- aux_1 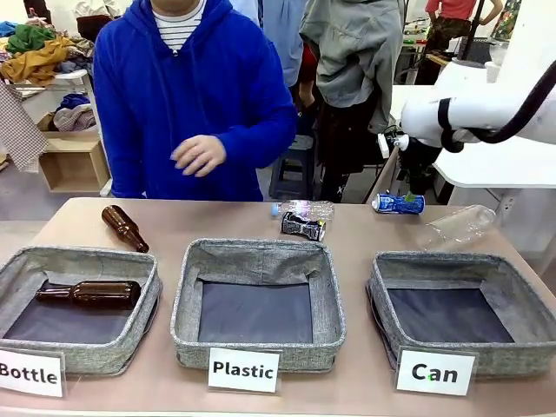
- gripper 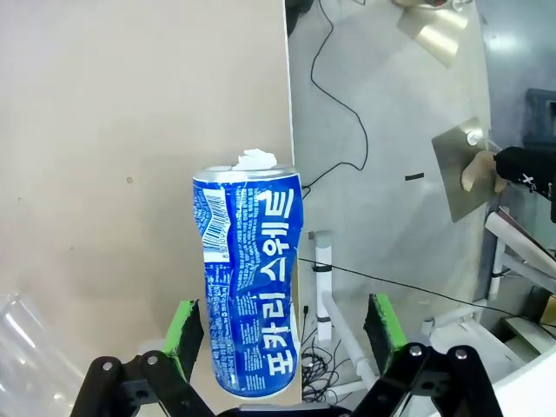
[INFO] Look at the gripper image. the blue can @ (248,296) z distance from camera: 0.147 m
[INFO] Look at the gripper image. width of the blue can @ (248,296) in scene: 0.044 m
